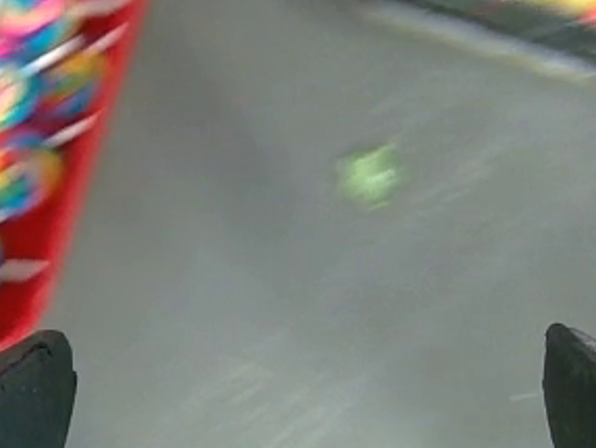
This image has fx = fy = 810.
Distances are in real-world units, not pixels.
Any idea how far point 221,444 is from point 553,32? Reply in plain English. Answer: Roughly 0.179 metres in a straight line.
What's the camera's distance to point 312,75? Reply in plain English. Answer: Its depth is about 0.288 metres.
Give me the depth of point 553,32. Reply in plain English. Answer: I'd say 0.261 metres.
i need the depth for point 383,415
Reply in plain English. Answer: Point 383,415 sits about 0.299 metres away.
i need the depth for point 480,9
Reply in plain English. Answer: Point 480,9 sits about 0.257 metres away.
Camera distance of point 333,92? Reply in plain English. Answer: I'd estimate 0.290 metres.
